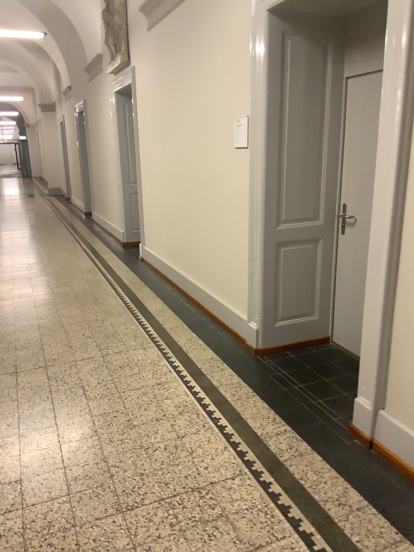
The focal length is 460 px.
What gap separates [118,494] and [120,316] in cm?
227

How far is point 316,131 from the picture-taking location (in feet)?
10.6

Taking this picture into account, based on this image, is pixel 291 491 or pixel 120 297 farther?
pixel 120 297

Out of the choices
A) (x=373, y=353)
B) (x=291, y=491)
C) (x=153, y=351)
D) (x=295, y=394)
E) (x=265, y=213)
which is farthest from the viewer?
(x=153, y=351)

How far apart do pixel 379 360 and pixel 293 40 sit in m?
2.09

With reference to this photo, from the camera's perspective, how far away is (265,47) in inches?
116

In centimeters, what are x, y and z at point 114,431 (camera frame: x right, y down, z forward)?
(-51, 89, 253)

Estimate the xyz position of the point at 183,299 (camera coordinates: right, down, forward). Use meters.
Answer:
(-0.24, 0.31, 4.77)

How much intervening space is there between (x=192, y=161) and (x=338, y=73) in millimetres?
1680

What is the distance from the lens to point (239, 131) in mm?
3410

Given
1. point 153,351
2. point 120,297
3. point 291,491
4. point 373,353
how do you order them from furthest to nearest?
point 120,297 → point 153,351 → point 373,353 → point 291,491

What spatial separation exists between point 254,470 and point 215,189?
2.40 m

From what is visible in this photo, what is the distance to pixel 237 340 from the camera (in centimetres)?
370

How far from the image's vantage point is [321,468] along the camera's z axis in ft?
7.27

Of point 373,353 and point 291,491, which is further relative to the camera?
point 373,353

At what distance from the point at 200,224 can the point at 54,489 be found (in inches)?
109

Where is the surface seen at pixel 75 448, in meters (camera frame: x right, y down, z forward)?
(-0.68, 0.93, 2.39)

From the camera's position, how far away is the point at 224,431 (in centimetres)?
252

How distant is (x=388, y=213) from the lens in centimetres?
204

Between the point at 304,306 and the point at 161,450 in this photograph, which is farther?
the point at 304,306

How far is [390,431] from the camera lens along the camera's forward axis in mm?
2221

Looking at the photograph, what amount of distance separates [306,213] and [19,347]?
2.47 meters

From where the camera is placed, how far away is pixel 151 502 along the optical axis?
202 cm
